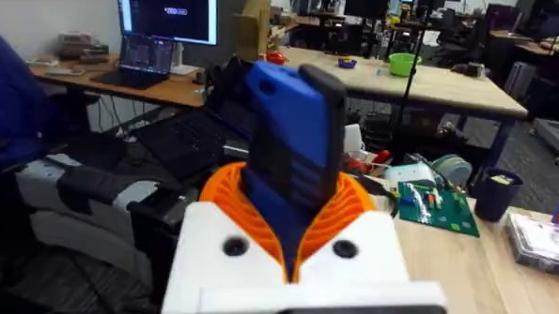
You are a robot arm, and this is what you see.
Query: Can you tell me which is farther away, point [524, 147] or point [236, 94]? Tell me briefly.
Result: Point [524, 147].
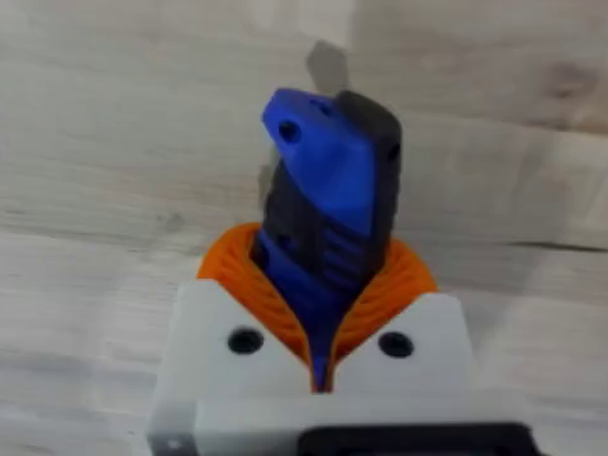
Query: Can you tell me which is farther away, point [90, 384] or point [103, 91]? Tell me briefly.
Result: Point [90, 384].
